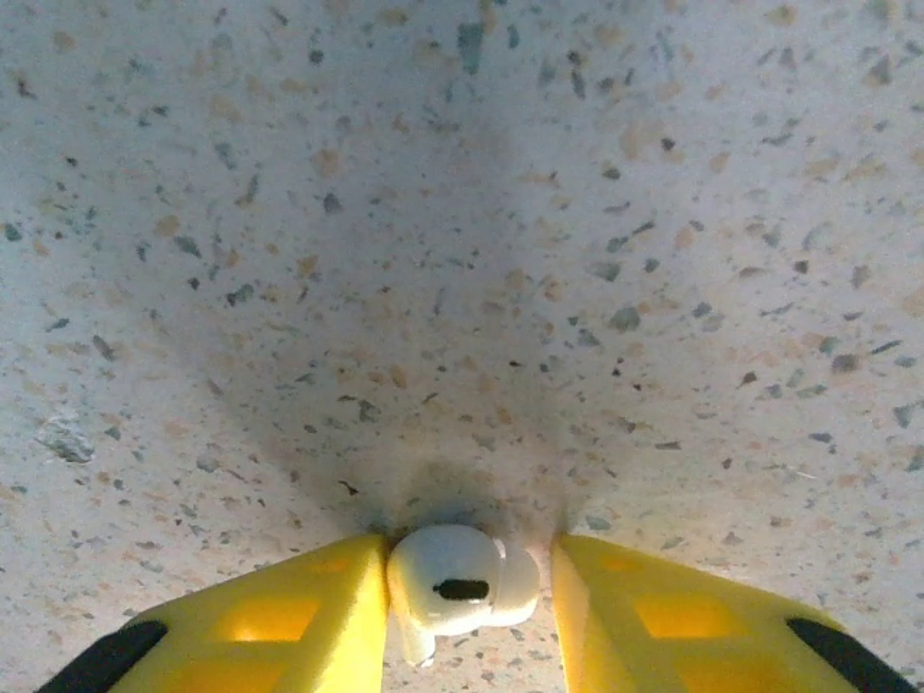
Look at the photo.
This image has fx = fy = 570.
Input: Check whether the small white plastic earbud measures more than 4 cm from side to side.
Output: no
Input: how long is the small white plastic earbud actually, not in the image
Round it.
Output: about 2 cm
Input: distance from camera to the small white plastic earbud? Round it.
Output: about 8 cm
